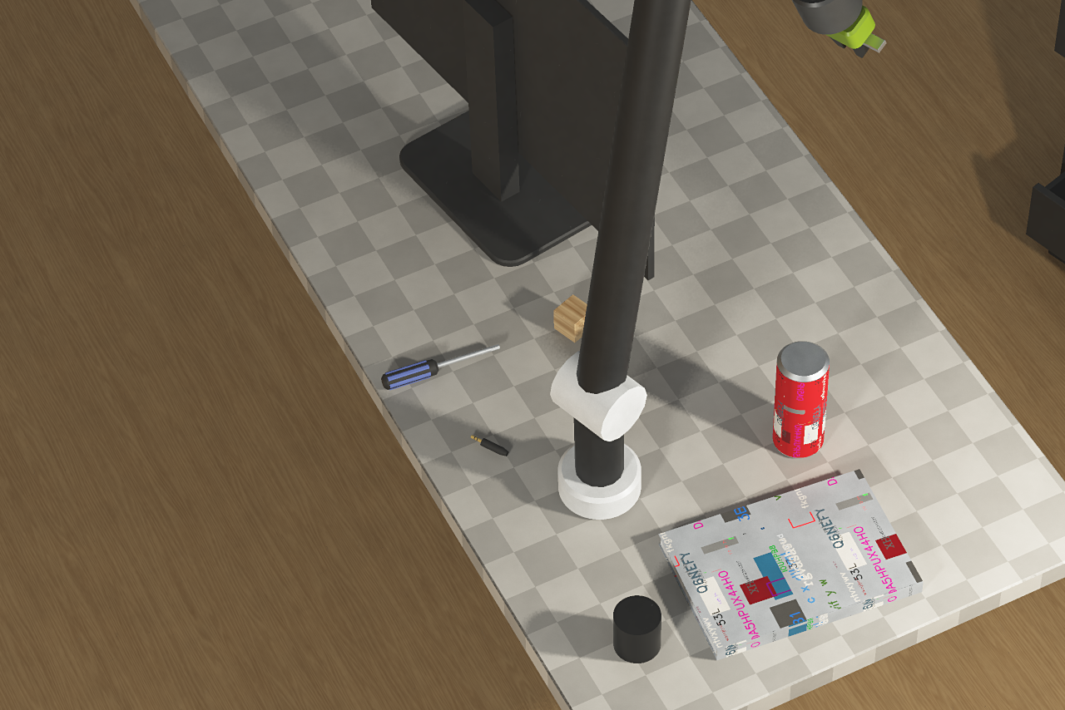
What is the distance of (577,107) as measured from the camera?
3.281 meters

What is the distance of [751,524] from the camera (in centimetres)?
320.3

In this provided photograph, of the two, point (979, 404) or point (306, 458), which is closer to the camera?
point (979, 404)

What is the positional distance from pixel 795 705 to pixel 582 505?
965 millimetres

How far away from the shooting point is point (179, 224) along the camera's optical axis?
464.1cm

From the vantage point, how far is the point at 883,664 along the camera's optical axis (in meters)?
4.122

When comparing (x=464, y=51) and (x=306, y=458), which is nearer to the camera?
(x=464, y=51)

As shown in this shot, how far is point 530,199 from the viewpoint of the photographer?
11.490 feet

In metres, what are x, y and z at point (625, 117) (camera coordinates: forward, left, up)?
(2.878, -0.084, 0.216)

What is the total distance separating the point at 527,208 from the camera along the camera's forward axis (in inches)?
137.55

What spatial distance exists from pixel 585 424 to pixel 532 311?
31.1 centimetres

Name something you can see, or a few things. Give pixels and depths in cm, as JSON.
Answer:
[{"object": "plug", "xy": [491, 446], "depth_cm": 328.7}, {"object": "monitor", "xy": [517, 117], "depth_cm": 342.1}]

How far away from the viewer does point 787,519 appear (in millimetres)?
3205

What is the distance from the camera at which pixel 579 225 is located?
11.403 feet

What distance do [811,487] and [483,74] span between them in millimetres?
567

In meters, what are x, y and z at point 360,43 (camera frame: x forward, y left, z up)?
(3.677, 0.199, 0.362)

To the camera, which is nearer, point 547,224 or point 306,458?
point 547,224

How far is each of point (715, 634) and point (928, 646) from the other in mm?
1080
